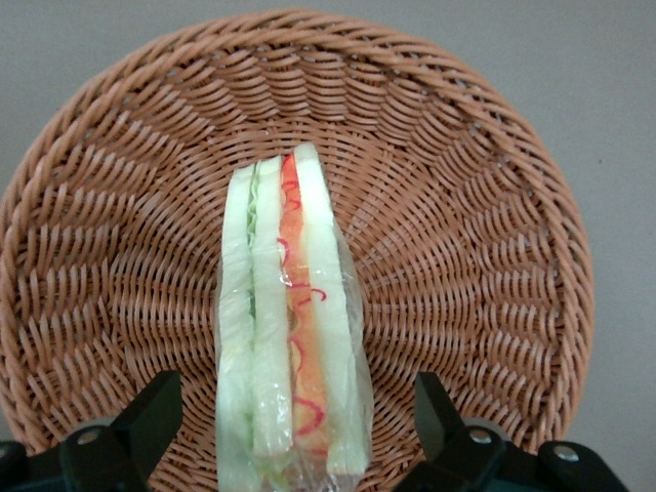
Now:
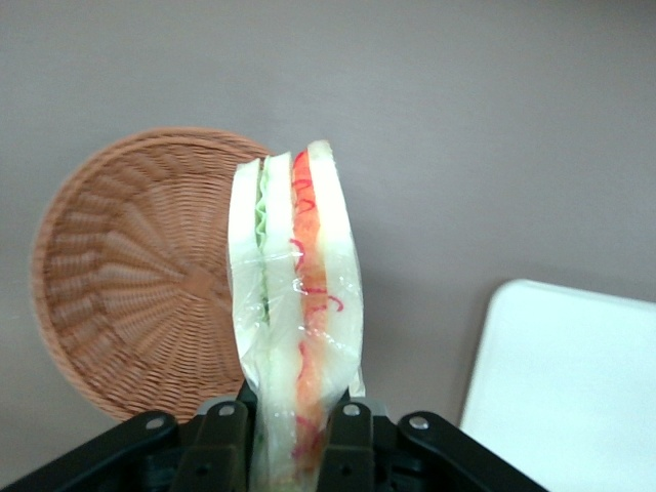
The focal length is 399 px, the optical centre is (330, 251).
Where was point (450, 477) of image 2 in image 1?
on the gripper
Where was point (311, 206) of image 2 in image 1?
moved
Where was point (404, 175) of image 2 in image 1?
out of view
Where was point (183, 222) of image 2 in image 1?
hidden
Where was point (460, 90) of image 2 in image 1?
out of view
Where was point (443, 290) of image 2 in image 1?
out of view
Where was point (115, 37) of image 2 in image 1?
out of view
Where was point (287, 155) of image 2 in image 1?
moved
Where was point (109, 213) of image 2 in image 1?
[156, 163]
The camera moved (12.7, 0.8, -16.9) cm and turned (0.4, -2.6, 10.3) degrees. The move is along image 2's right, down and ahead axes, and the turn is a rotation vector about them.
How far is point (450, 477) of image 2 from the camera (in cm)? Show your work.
In image 1: it moves with the camera, so can't triangulate
Depth: about 9.3 cm
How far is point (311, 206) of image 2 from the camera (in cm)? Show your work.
In image 1: it moved, so can't triangulate
Depth: about 16.7 cm
